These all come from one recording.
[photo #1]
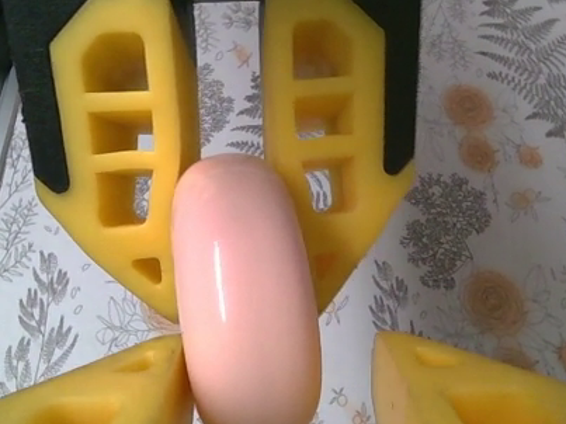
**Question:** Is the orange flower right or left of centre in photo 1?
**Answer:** right

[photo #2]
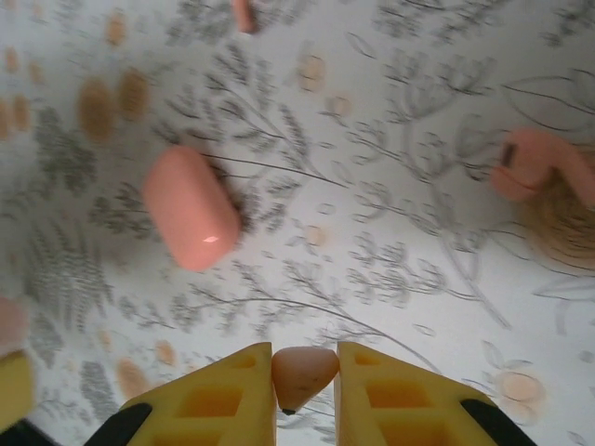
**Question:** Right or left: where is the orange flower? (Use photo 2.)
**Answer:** left

